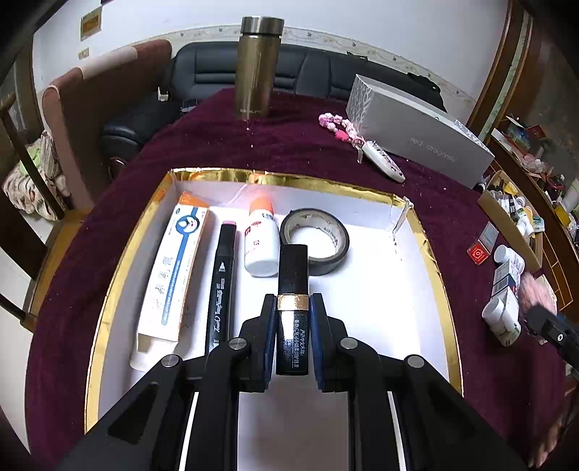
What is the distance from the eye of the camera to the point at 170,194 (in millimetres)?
165

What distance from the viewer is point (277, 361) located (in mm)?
101

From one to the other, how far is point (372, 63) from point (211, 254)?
1.51 m

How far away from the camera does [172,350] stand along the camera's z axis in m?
0.11

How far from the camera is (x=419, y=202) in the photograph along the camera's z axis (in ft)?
0.88

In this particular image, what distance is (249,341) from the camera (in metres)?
0.08

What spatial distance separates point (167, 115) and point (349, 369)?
1269 mm

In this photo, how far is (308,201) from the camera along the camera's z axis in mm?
196

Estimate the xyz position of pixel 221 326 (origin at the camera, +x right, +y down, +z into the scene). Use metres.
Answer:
(-0.043, 0.050, 0.125)

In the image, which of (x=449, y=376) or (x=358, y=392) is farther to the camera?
(x=449, y=376)

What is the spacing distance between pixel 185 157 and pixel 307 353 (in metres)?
0.25

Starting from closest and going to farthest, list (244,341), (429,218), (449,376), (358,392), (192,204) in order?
(358,392) < (244,341) < (449,376) < (192,204) < (429,218)

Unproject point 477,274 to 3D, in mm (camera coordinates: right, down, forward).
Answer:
(243, 38, 211)

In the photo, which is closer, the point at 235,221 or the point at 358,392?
the point at 358,392

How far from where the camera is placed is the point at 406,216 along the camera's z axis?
0.641 feet

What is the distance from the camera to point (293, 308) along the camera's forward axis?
0.11 metres

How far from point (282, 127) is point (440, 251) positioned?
28.9 cm
